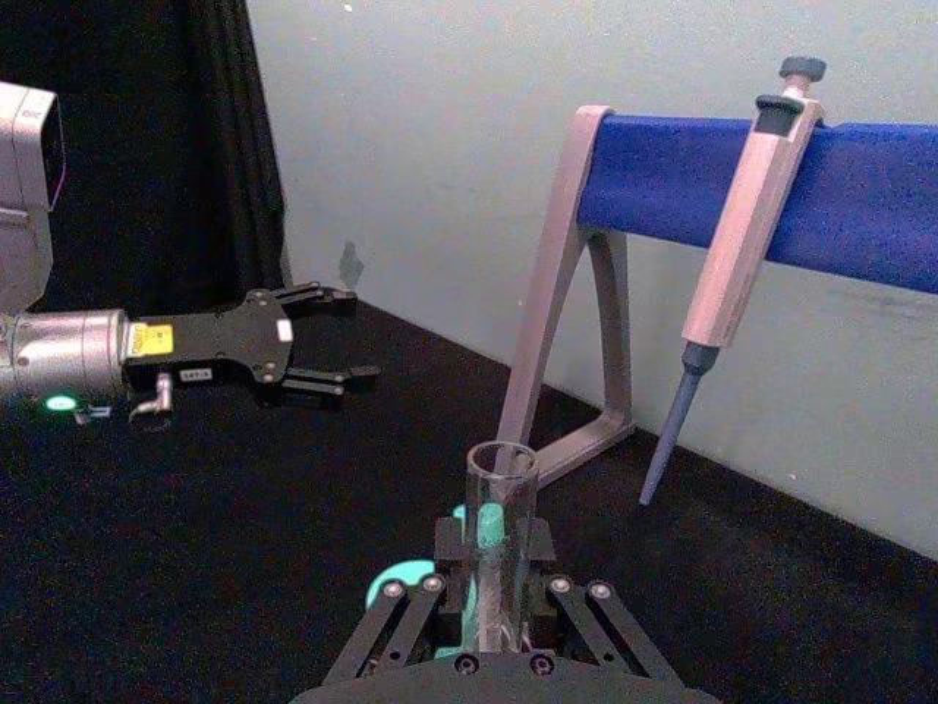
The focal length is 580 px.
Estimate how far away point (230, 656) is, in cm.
30.7
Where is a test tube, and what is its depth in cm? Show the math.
Pixel: (493, 541)
Endpoints: (467, 546), (527, 548)
Size in the image = √((527 - 467)² + (548 - 546)²) = 60 px
Actual size ≈ 1.4 cm
Depth = focal length × actual size / size in the image = 580 × 1.4 / 60 = 13.5 cm
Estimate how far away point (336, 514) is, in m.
0.415
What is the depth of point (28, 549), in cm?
37.8
